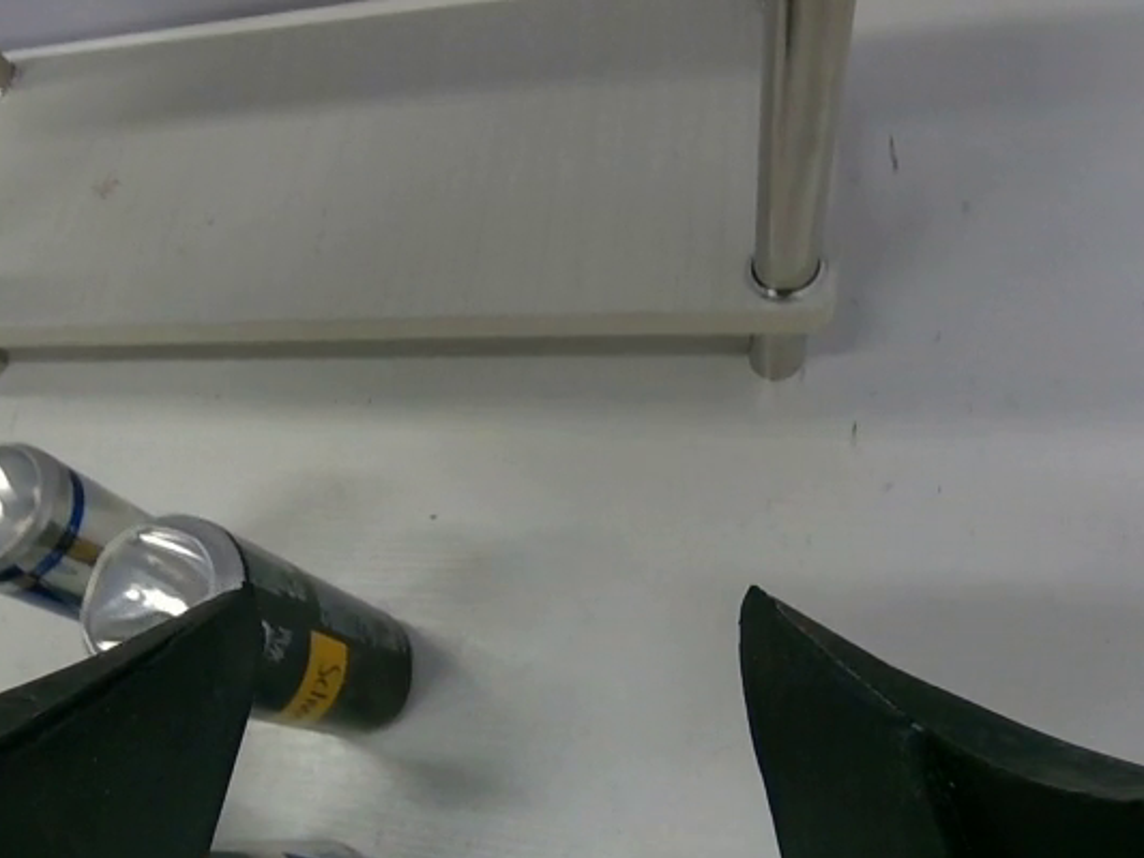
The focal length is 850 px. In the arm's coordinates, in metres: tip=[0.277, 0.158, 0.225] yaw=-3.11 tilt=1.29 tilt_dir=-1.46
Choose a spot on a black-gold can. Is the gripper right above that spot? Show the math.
Black-gold can: pixel (333, 663)
Where the gripper would land: (647, 761)
Error right in the picture ≈ -0.099 m
Error up in the picture ≈ 0.025 m
Picture right, in the arm's axes = (cos(yaw), sin(yaw)) = (cos(-3.11), sin(-3.11)) = (-1.000, -0.032)
Picture up, in the arm's axes = (-sin(yaw), cos(yaw)) = (0.032, -1.000)
Move = error right × picture right + error up × picture up = -0.099 × (-1.000, -0.032) + 0.025 × (0.032, -1.000) = (0.100, -0.022) m
New position = tip + move = (0.277, 0.158) + (0.100, -0.022) = (0.377, 0.136) m
Distance to move = √(0.100² + (-0.022)²) = 0.102 m
Lined up (within 0.02 m)? 0.102 ≥ 0.02, so no
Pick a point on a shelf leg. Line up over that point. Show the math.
Shelf leg: pixel (797, 256)
Where the gripper would land: (647, 761)
Error right in the picture ≈ 0.073 m
Error up in the picture ≈ 0.170 m
Picture right, in the arm's axes = (cos(yaw), sin(yaw)) = (cos(-3.11), sin(-3.11)) = (-1.000, -0.032)
Picture up, in the arm's axes = (-sin(yaw), cos(yaw)) = (0.032, -1.000)
Move = error right × picture right + error up × picture up = 0.073 × (-1.000, -0.032) + 0.170 × (0.032, -1.000) = (-0.068, -0.172) m
New position = tip + move = (0.277, 0.158) + (-0.068, -0.172) = (0.209, -0.014) m
Distance to move = √((-0.068)² + (-0.172)²) = 0.185 m
Lined up before moving (within 0.02 m)? 0.185 ≥ 0.02, so no
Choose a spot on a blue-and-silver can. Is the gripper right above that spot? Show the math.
Blue-and-silver can: pixel (20, 524)
Where the gripper would land: (647, 761)
Error right in the picture ≈ -0.193 m
Error up in the picture ≈ 0.065 m
Picture right, in the arm's axes = (cos(yaw), sin(yaw)) = (cos(-3.11), sin(-3.11)) = (-1.000, -0.032)
Picture up, in the arm's axes = (-sin(yaw), cos(yaw)) = (0.032, -1.000)
Move = error right × picture right + error up × picture up = -0.193 × (-1.000, -0.032) + 0.065 × (0.032, -1.000) = (0.195, -0.059) m
New position = tip + move = (0.277, 0.158) + (0.195, -0.059) = (0.472, 0.099) m
Distance to move = √(0.195² + (-0.059)²) = 0.204 m
Lined up (within 0.02 m)? 0.204 ≥ 0.02, so no
